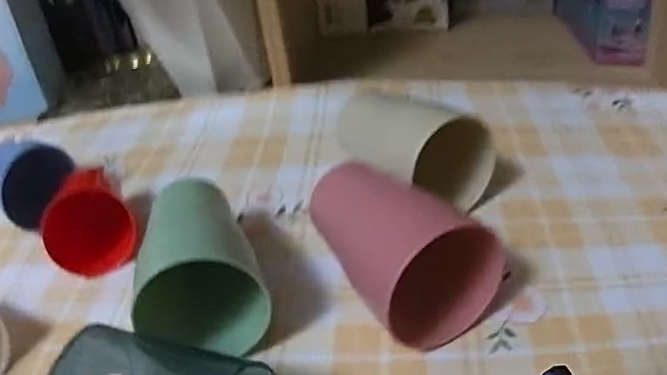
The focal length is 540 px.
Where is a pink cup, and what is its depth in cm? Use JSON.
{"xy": [445, 262], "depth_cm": 29.0}
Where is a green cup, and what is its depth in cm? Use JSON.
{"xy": [199, 285], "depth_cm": 31.3}
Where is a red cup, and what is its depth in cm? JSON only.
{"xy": [87, 226], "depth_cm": 34.9}
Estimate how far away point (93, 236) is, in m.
0.35
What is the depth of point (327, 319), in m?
0.30
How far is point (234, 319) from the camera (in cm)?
29.4
